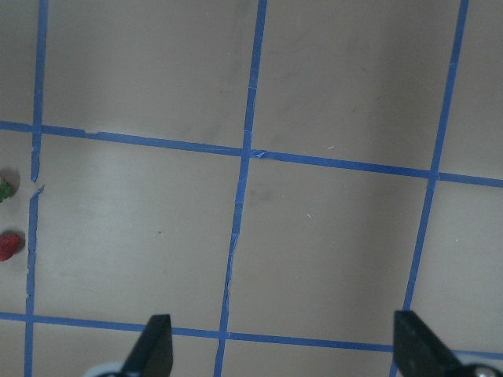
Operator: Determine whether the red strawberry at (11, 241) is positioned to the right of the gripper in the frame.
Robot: No.
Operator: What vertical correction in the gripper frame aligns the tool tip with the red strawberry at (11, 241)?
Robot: 3.1 cm down.
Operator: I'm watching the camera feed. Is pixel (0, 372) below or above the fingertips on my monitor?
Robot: Below.
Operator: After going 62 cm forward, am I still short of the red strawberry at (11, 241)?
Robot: No.
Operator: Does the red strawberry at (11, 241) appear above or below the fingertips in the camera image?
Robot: Above.
